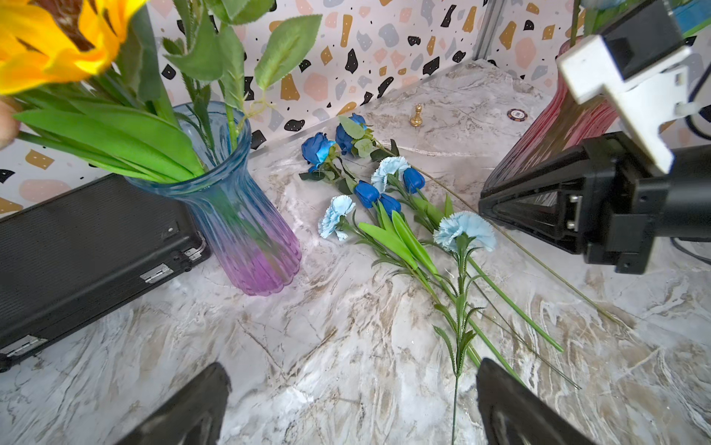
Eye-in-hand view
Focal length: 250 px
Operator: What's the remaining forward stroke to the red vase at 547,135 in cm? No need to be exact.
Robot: Roughly 25cm
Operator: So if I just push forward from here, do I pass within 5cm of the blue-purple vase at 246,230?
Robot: No
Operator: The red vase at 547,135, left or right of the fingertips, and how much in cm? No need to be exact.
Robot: 24cm right
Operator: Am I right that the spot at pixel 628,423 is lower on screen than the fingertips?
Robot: Yes
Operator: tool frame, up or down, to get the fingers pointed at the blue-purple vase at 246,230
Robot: Down
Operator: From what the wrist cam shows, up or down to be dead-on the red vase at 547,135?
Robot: Up
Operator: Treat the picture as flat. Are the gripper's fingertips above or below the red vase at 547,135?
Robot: Below
